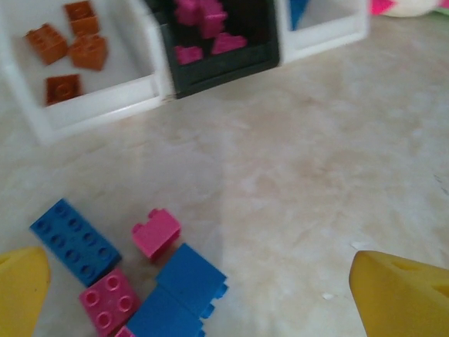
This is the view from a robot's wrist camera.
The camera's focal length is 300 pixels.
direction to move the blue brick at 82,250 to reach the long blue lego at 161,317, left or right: right
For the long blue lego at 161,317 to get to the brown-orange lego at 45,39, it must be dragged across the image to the left.
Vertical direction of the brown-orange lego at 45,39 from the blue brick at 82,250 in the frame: up
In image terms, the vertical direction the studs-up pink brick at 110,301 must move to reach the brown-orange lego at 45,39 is up.
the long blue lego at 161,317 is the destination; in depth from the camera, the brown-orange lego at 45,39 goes closer
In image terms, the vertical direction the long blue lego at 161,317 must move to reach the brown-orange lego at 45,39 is up.
